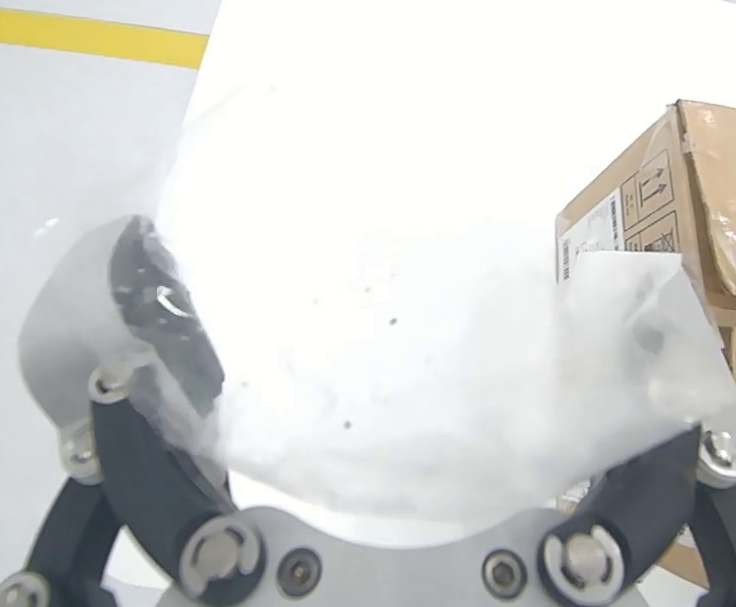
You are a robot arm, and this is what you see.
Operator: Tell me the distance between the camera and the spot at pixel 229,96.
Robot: 0.397 metres
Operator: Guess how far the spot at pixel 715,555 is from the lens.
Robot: 0.078 metres
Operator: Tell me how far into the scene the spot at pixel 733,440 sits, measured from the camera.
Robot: 0.082 metres
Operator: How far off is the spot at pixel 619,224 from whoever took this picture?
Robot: 0.292 metres
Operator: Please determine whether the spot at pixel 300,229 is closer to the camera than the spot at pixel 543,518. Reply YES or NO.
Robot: NO
